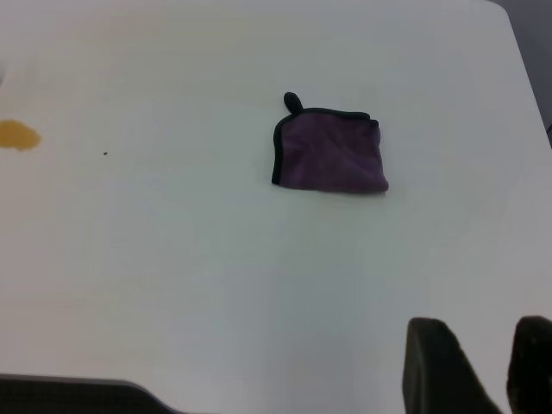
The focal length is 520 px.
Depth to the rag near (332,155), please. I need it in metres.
approximately 0.581 metres

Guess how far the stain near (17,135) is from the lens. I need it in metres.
approximately 0.591 metres

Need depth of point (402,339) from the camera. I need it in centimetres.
approximately 49.4 centimetres

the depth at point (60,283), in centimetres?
approximately 50.1 centimetres

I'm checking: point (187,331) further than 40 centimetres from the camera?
yes

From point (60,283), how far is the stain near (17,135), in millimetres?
approximately 196 millimetres

